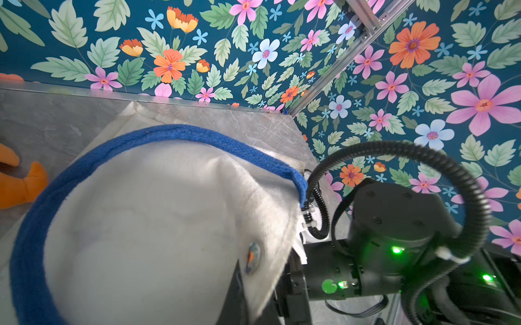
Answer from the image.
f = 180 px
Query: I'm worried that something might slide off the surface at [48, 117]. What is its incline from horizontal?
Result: about 0°
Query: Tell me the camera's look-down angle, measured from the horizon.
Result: about 40°
